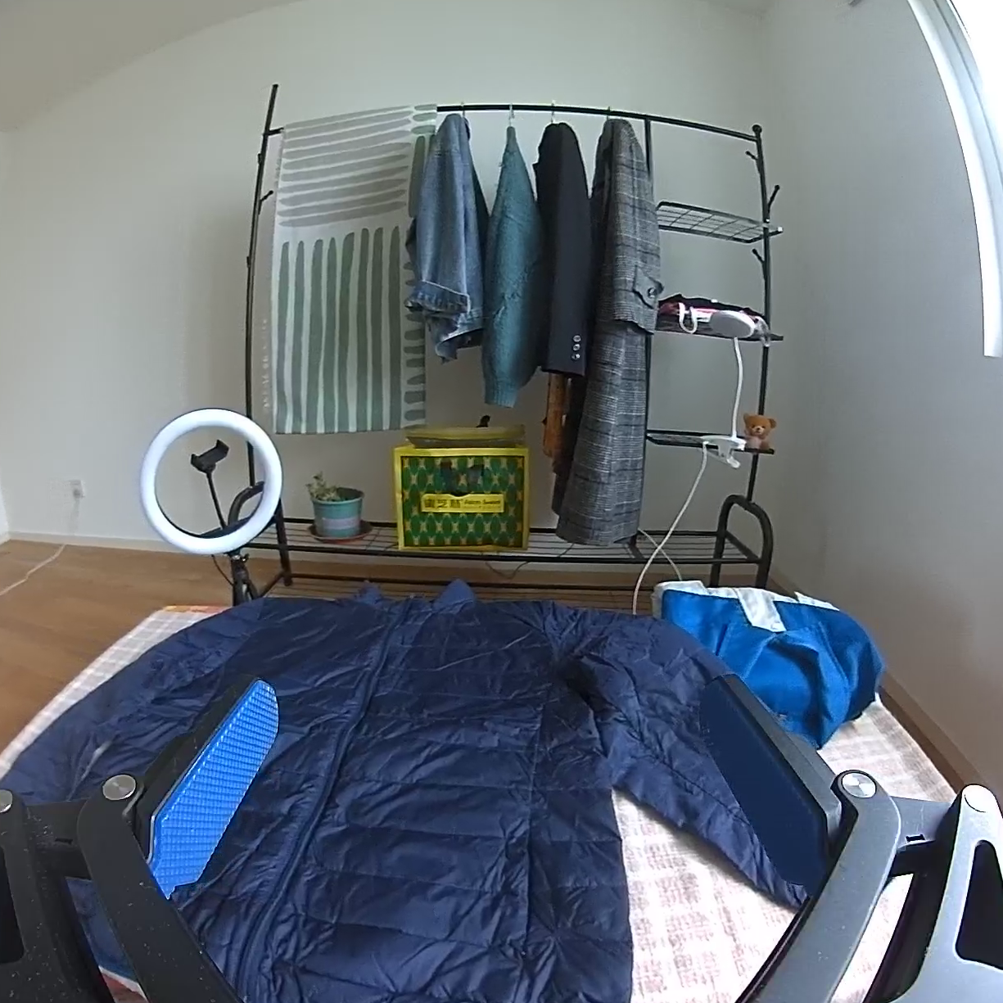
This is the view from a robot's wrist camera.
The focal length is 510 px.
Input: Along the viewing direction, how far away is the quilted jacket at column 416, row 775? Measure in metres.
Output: Around 0.441 metres.
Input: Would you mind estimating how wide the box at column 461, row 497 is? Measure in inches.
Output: Around 13.0 inches.
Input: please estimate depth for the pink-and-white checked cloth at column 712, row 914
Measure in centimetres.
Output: Around 28.8 centimetres.
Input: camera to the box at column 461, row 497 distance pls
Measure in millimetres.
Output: Around 1245 millimetres.
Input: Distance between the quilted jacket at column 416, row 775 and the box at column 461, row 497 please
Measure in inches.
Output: Around 34.1 inches.
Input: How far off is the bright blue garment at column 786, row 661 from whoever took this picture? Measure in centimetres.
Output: Around 53.8 centimetres.
